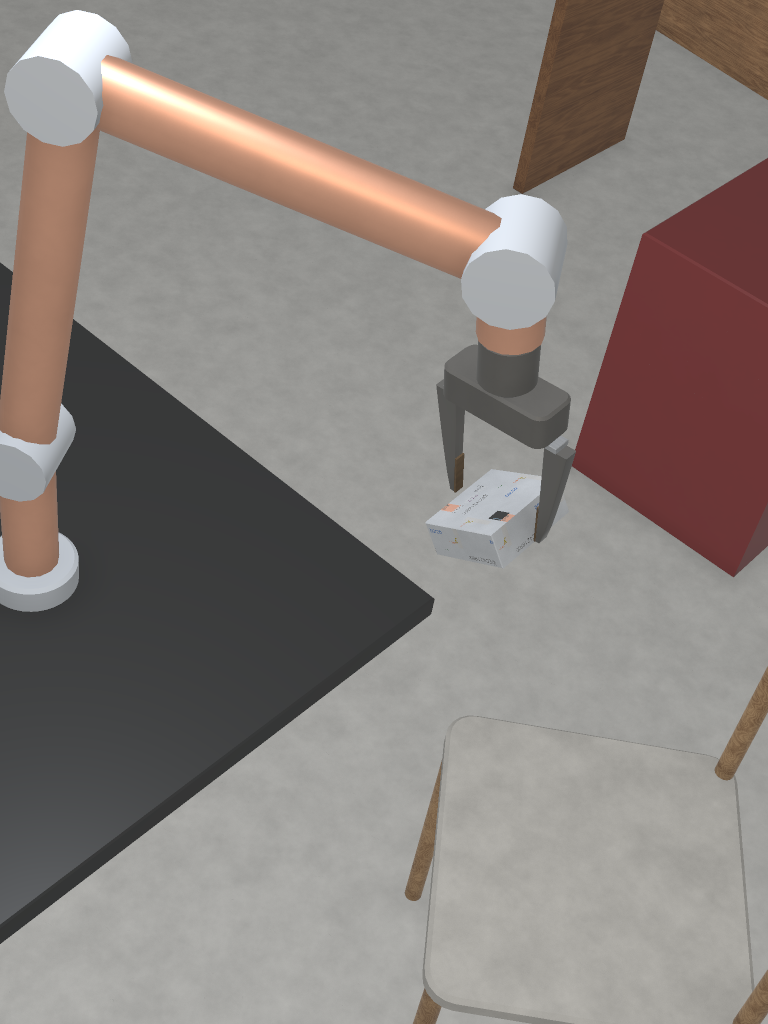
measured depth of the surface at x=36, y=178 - 1.13 m
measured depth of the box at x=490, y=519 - 1.27 m
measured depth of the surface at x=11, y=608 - 1.48 m
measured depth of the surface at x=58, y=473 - 1.63 m
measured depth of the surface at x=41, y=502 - 1.40 m
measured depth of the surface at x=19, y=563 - 1.46 m
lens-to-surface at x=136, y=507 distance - 1.61 m
